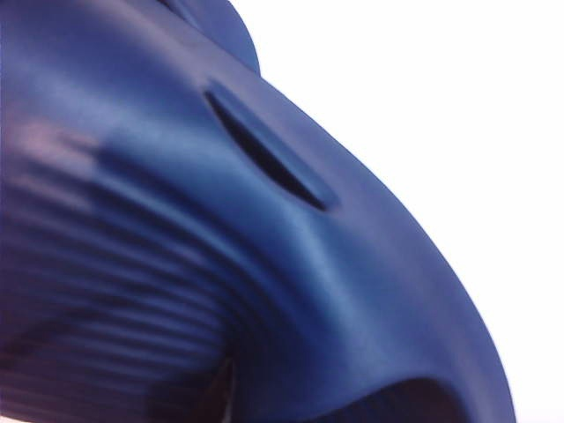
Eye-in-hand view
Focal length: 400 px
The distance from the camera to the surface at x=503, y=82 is 0.170 meters.
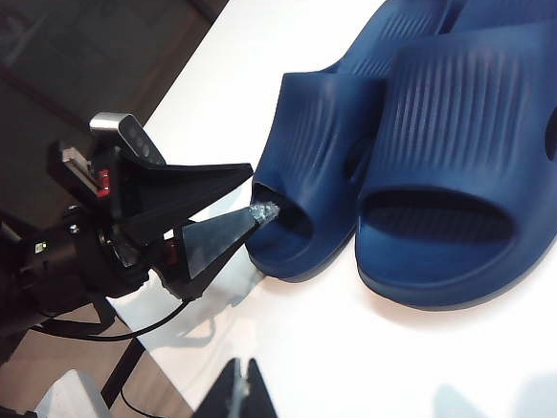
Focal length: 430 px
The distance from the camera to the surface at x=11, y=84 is 2.042 meters.
